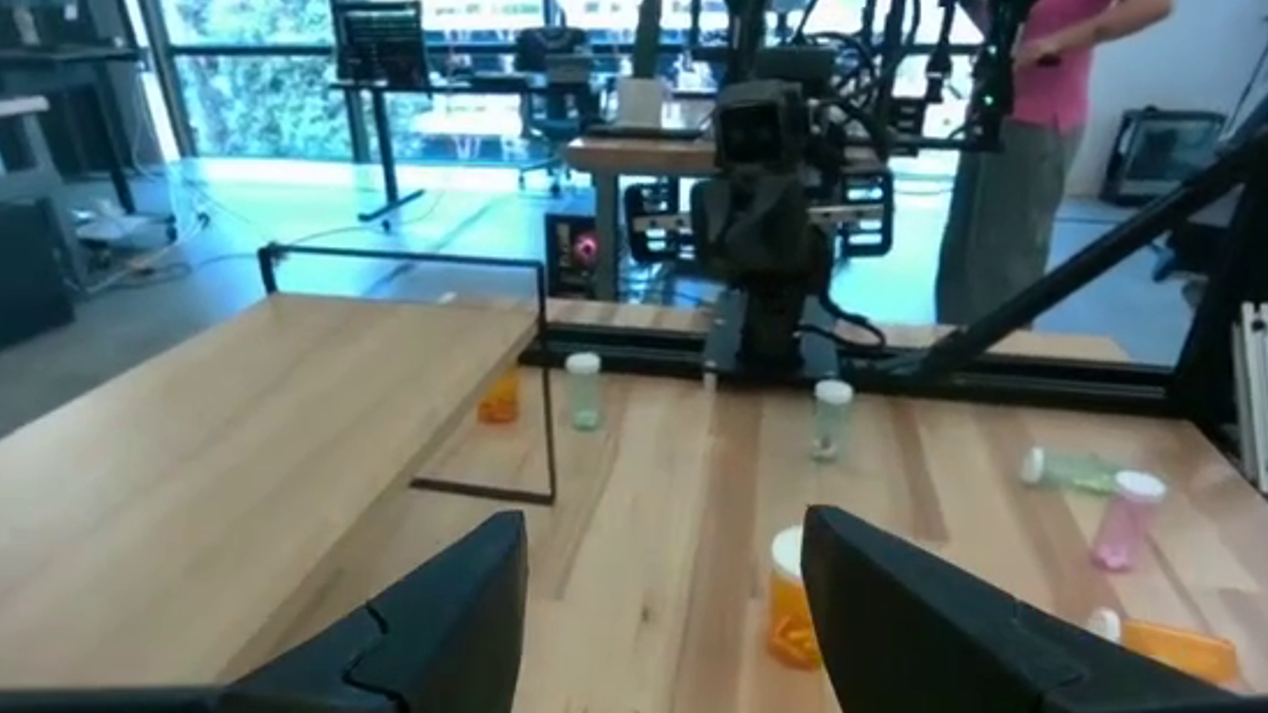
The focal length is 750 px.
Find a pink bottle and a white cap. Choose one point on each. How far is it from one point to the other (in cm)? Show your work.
Pink bottle: pixel (1139, 489), depth ~ 45.1 cm
White cap: pixel (584, 362), depth ~ 63.0 cm
Gap in the image plane ~ 35.2 cm
Depth gap = 63.0 - 45.1 = 17.9 cm
Distance = sqrt(gap in the image plane**2 + depth gap**2) = sqrt(35.2**2 + 17.9**2) = 39.5 cm
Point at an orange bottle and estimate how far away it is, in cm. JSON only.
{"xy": [507, 408], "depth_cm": 66.5}
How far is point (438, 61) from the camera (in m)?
3.843
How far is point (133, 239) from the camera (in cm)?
358.5
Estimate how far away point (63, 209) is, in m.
3.183
